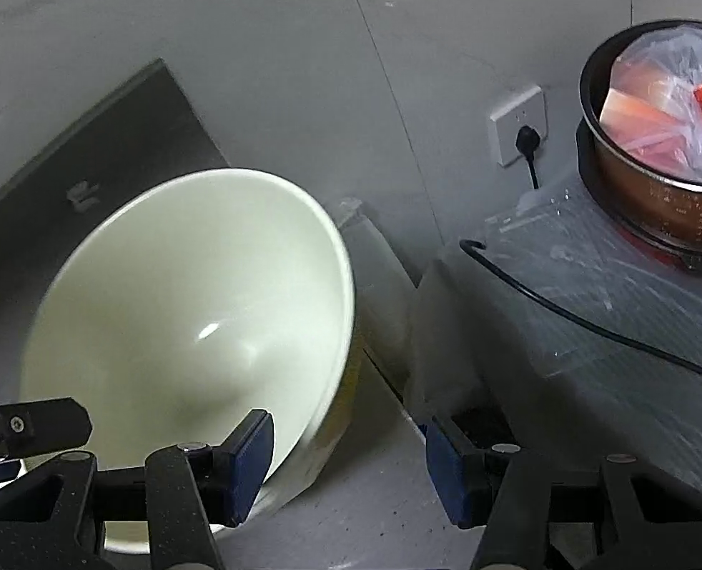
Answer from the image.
Estimate depth: the spot at (423, 348). Use centimetres. Answer: 58.5 centimetres.
What is the depth value of the spot at (26, 269)? Use centimetres. Answer: 35.2 centimetres.
Work out how far the spot at (140, 166) is from the spot at (423, 348). Use centimetres. Answer: 36.1 centimetres.
The spot at (367, 177): less than 36 centimetres from camera? Answer: No.
the spot at (209, 330) further from lens than the spot at (407, 170) Answer: No.
